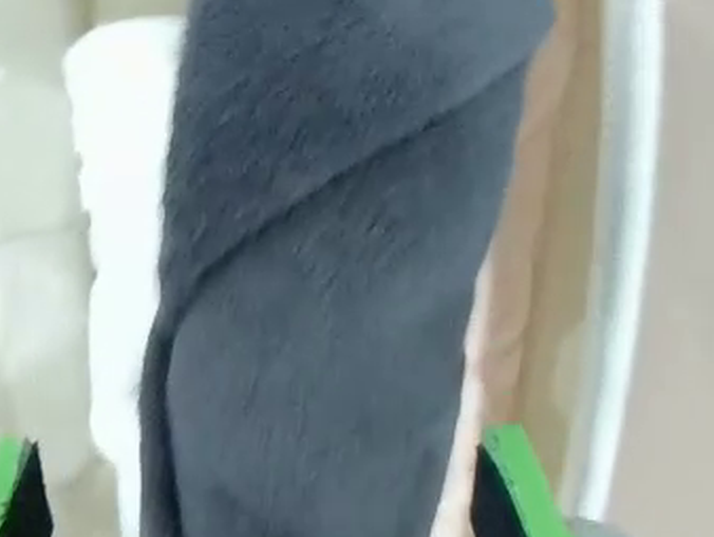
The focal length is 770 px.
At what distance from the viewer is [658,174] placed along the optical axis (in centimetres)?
26.8

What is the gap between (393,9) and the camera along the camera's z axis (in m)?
0.141

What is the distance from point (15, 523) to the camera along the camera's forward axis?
0.378 ft

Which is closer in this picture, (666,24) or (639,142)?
(639,142)

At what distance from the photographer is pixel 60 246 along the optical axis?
0.960ft

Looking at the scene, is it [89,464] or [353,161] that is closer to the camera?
[353,161]

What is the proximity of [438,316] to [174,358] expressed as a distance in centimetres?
5.7

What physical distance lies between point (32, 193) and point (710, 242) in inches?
10.27

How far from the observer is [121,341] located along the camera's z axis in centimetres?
24.9

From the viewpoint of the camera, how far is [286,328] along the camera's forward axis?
15.5 centimetres

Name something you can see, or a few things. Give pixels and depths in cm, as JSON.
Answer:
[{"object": "dark grey towel", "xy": [345, 267], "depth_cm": 15.2}]

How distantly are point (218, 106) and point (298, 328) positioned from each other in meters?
0.047

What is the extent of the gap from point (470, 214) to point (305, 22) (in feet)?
0.164

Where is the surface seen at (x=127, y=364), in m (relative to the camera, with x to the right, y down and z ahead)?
(-0.076, 0.033, 0.249)

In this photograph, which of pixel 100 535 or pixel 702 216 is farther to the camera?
pixel 100 535

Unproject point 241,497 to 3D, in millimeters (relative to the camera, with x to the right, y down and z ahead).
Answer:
(-25, 51, 164)

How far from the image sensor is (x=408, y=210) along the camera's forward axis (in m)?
0.149

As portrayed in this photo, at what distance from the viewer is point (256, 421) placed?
159mm
